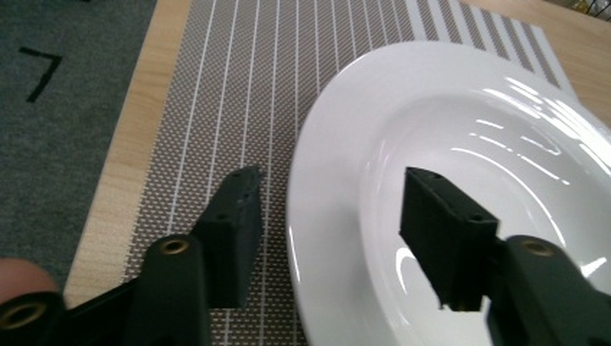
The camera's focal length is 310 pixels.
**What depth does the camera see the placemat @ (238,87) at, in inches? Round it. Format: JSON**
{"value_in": 6}

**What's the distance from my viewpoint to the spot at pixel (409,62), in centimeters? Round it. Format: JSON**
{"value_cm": 15}

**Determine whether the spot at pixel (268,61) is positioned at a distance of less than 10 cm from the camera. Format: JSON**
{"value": false}

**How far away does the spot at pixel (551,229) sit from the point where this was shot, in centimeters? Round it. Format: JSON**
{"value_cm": 17}

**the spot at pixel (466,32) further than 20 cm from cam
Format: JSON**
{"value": true}

